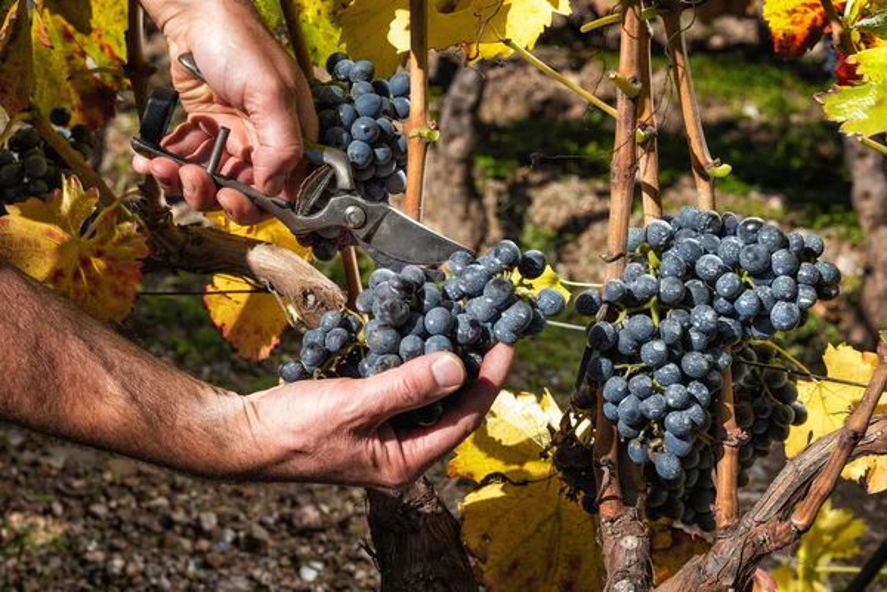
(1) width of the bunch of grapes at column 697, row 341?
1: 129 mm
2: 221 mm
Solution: 1
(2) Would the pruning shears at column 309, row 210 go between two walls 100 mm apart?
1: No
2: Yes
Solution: 2
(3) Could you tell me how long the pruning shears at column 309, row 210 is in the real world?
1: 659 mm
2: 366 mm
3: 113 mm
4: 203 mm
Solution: 4
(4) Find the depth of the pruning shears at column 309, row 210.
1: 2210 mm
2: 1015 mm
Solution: 2
